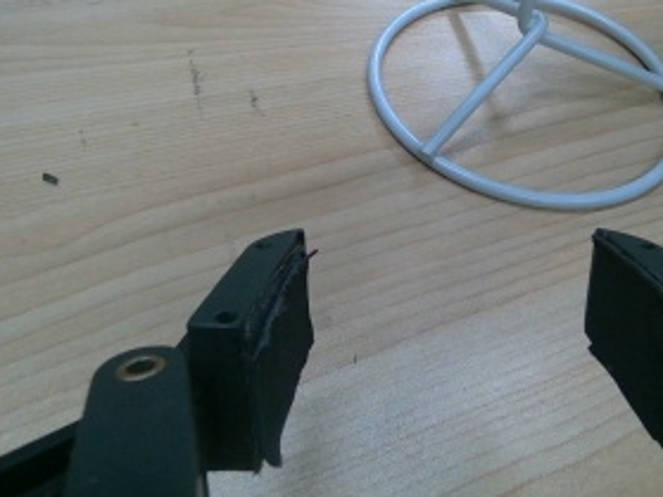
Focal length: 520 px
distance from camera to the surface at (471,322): 15 centimetres
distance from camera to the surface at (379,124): 20 centimetres
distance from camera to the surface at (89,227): 18 centimetres
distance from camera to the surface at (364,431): 14 centimetres
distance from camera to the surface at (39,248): 17 centimetres
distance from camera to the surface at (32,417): 14 centimetres
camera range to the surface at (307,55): 23 centimetres
